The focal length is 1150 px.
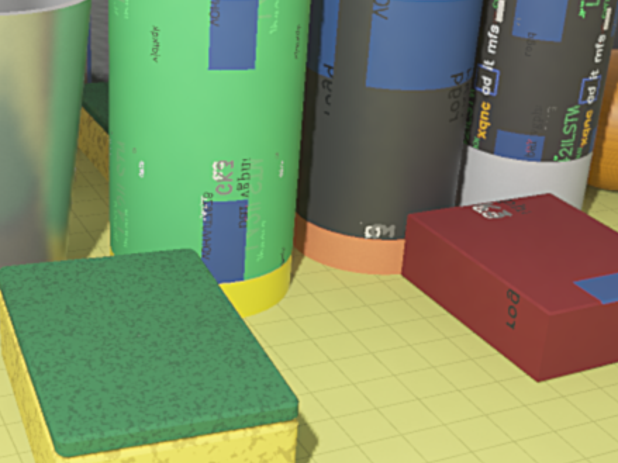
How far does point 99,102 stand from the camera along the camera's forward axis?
0.529 meters

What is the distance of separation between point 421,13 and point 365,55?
0.025m

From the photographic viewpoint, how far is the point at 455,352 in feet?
1.311

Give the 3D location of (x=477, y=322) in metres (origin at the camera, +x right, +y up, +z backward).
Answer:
(0.060, -0.033, -0.409)

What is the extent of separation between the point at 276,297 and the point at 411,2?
117 millimetres

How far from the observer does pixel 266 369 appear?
12.52 inches

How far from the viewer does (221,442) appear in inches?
11.78

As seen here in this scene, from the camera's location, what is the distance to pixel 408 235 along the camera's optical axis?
442 mm

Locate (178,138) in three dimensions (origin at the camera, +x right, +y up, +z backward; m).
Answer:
(-0.043, 0.031, -0.379)

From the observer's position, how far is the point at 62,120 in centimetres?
37.2

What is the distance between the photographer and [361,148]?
0.431 m

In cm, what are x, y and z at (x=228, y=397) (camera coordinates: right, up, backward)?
(-2.1, -4.4, -30.4)

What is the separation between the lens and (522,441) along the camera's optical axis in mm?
352

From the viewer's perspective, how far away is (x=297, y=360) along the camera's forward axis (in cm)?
38.7
